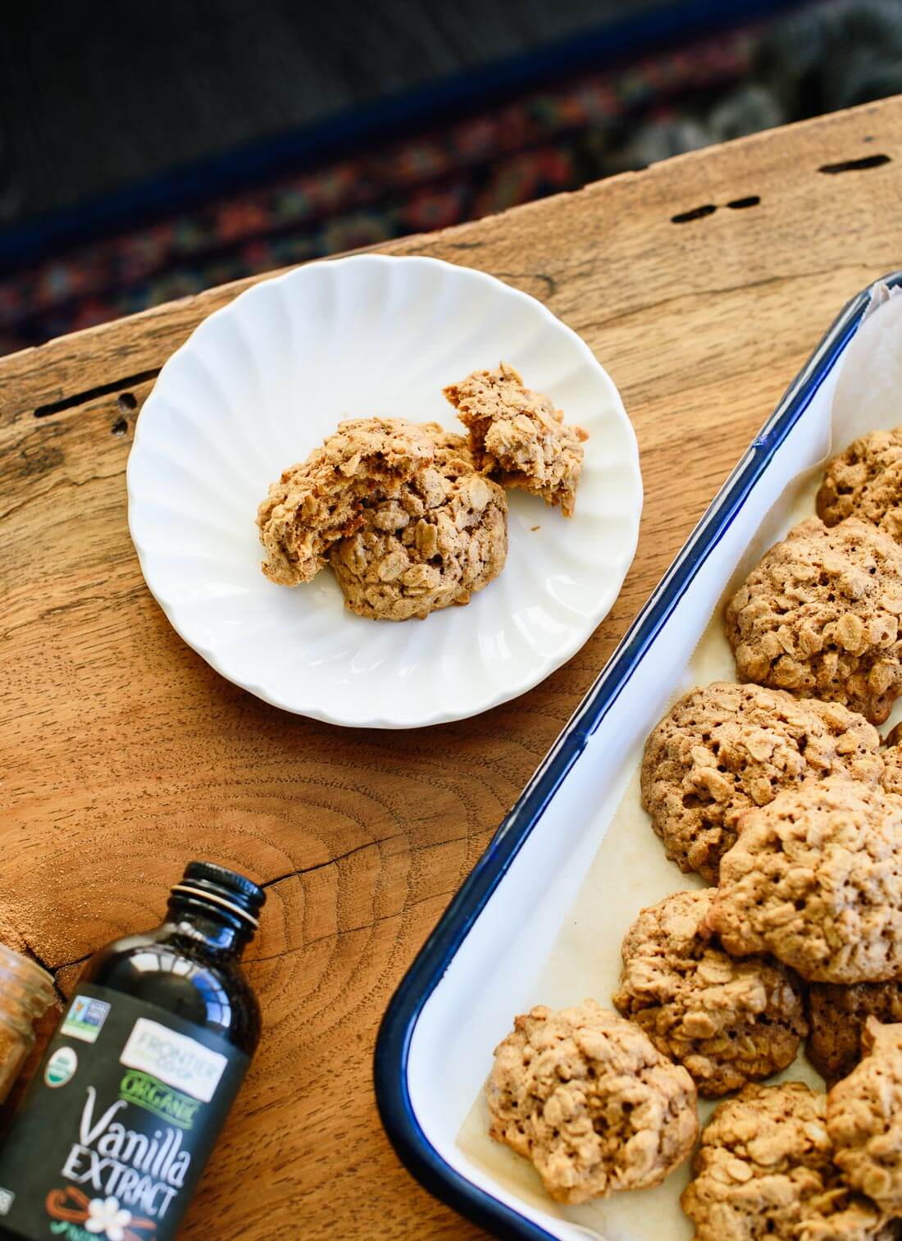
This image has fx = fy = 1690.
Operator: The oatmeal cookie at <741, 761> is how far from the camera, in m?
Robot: ~0.503 m
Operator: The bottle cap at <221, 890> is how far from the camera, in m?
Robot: ~0.483 m
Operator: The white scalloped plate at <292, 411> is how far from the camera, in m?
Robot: ~0.562 m
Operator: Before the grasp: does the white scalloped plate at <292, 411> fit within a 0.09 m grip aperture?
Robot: No
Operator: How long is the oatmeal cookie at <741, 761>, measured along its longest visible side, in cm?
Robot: ~6.9 cm
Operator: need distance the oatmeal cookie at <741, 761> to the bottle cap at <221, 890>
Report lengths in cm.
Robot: ~15.8 cm
